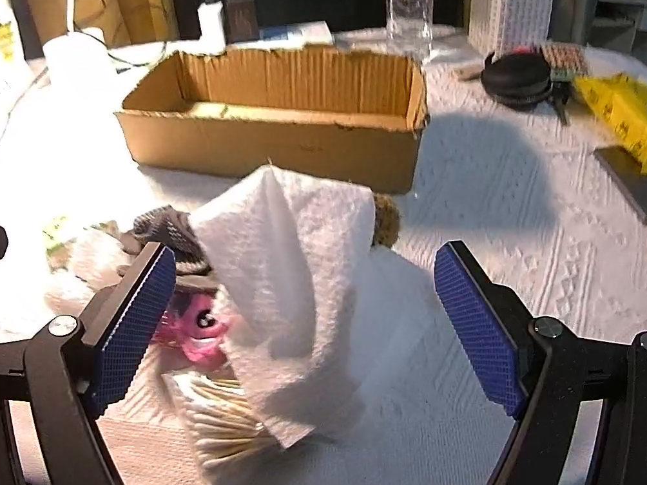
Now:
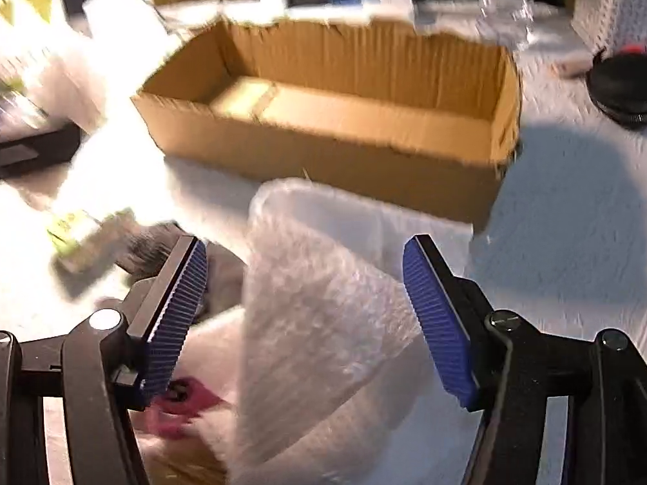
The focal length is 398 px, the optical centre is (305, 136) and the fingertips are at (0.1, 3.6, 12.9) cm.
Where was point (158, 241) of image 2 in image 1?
[159, 217]
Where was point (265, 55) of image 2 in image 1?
[216, 80]
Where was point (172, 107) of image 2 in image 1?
[156, 116]
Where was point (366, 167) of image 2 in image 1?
[315, 157]
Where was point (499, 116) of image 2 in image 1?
[411, 108]
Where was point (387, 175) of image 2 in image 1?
[332, 160]
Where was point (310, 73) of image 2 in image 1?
[256, 92]
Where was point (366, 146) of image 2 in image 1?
[319, 128]
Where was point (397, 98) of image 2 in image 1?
[327, 106]
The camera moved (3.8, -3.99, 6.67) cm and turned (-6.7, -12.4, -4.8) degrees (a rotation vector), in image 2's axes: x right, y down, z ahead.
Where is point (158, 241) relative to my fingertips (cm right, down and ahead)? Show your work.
Match in image 1: (159, 217)
Lens distortion: significant, but it mostly cancels in the depth
Without the rotation = (159, 217) rotated by (6.7, 12.4, 4.8) degrees = (248, 158)
Parallax in x = 248 - 158 = 90 px
Pixels from centre = 248 - 305 = -57 px
Depth = (focal length * move right - pixels from centre * move ahead) / parallax = (398 * 3.8 - (-57) * 6.67) / 90 = (1512.4 - (-380.19)) / 90 = 1892.59 / 90 = 21.0 cm
Right of the camera ≈ -8.3 cm
Down from the camera ≈ 6.0 cm
Offset = (right, down, depth) - fingertips = (-8.3, 6.0, 21.0) - (0.1, 3.6, 12.9) = (-8.4, 2.4, 8.1) cm
Between the fingers? no
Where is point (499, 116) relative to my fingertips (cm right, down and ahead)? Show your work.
Match in image 1: (411, 108)
Lens distortion: significant, but it mostly cancels in the depth
Without the rotation = (411, 108) rotated by (6.7, 12.4, 4.8) degrees = (517, 70)
Parallax in y = 70 - 116 = -46 px
Pixels from centre = 70 - 136 = -66 px
Depth = (focal length * move down - pixels from centre * move ahead) / parallax = (398 * (-3.99) - (-66) * 6.67) / (-46) = (-1588.02 - (-440.22)) / (-46) = -1147.8 / (-46) = 25.0 cm
Right of the camera ≈ 13.4 cm
Down from the camera ≈ -1.4 cm
Offset = (right, down, depth) - fingertips = (13.4, -1.4, 25.0) - (0.1, 3.6, 12.9) = (13.3, -5.0, 12.1) cm
Between the fingers? no
